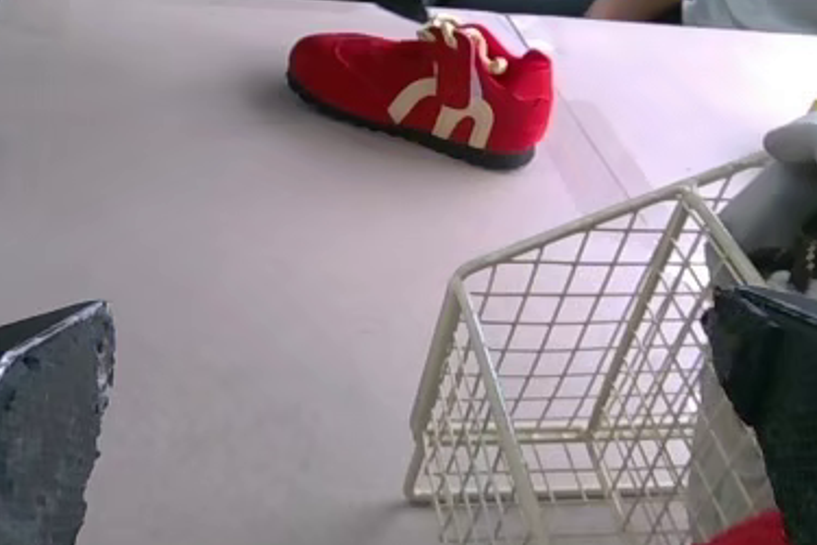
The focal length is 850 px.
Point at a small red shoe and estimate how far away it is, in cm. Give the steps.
Pixel: (447, 88)
Edge pixels: (305, 39), (547, 118)
Apparent size = sqrt((547 - 305)**2 + (118 - 39)**2) = 255 px
Real size ~ 15.0 cm
Distance = focal length * real size / apparent size = 850 * 15.0 / 255 = 50.0 cm
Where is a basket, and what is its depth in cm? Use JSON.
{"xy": [563, 426], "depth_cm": 33.6}
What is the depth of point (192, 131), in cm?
49.0
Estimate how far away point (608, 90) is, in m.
0.594
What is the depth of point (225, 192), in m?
0.450
